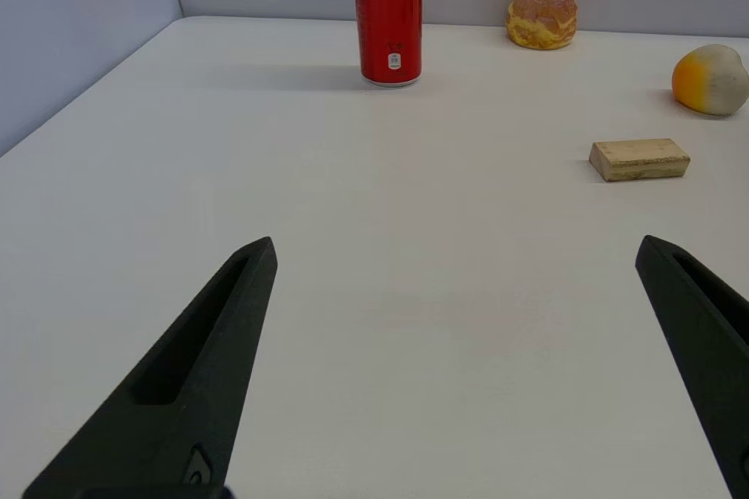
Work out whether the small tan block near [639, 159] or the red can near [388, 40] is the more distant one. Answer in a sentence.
For the small tan block near [639, 159] versus the red can near [388, 40], the deeper object is the red can.
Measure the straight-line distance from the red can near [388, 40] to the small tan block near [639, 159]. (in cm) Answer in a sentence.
A string stretched from the red can near [388, 40] to the small tan block near [639, 159] would measure 23.2 cm.
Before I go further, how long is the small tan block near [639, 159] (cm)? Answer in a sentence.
In real life, the small tan block near [639, 159] is about 6.8 cm long.
